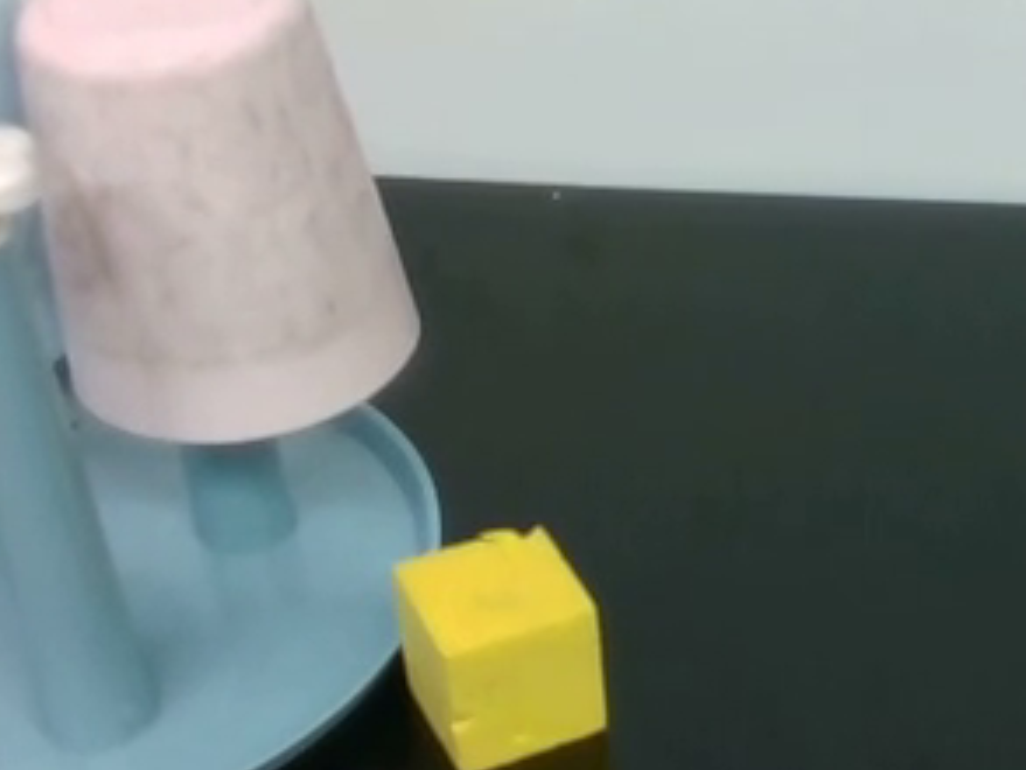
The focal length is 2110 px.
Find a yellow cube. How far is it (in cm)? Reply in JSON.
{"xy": [502, 649], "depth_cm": 38.1}
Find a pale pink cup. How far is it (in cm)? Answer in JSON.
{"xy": [211, 194], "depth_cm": 36.5}
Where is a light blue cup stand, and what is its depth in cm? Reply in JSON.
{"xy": [131, 743], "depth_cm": 38.9}
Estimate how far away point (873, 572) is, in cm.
43.7
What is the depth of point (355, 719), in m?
0.40
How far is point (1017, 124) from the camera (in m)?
0.54
